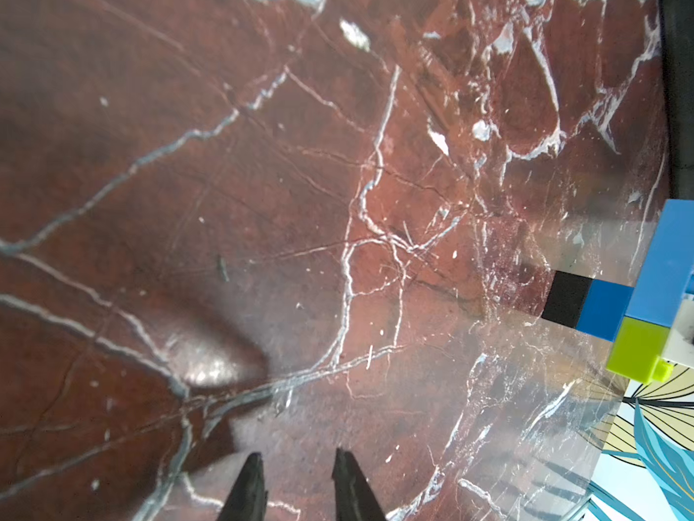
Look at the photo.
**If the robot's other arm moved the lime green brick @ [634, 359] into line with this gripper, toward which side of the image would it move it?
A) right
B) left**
B

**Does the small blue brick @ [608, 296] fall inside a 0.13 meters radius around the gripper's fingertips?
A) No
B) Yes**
A

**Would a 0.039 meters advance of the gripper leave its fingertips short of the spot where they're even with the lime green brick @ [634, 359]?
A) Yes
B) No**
A

